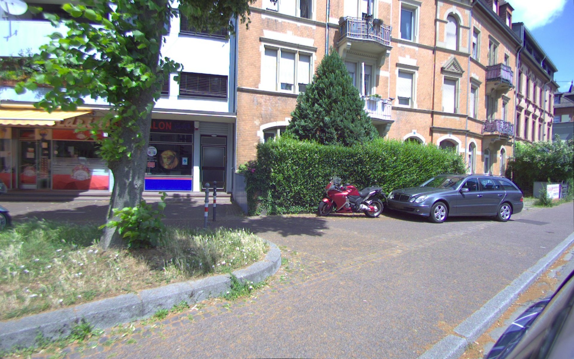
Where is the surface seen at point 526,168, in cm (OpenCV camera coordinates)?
(1797, -56, 2188)

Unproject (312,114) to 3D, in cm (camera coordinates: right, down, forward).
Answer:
(104, -210, 1047)

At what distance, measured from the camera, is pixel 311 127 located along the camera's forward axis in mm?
10704

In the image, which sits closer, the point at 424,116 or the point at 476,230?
the point at 476,230

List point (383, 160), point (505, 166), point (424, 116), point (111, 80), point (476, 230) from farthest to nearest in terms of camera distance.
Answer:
point (505, 166) > point (424, 116) > point (383, 160) > point (476, 230) > point (111, 80)

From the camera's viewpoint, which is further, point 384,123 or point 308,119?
point 384,123

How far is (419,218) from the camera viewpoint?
9198mm

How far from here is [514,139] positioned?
2306 centimetres

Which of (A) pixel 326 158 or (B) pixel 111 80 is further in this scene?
(A) pixel 326 158

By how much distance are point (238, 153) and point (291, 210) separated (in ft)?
14.7

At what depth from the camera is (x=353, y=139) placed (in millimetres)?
10133

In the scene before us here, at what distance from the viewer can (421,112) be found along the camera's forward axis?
15917 mm

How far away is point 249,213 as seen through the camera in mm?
8779

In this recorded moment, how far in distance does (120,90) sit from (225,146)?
10402 millimetres

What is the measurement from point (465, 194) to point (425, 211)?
1526mm

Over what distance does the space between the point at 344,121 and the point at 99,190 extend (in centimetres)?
1066

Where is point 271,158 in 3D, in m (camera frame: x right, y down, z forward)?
(-0.35, -0.51, 8.78)

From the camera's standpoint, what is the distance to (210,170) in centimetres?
1392

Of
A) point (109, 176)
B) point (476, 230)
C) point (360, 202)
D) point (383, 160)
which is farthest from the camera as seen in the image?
point (109, 176)

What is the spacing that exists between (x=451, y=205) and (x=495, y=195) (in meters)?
1.80

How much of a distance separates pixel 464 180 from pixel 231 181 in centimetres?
917

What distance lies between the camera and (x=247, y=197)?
28.7ft

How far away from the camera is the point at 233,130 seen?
13.7 meters
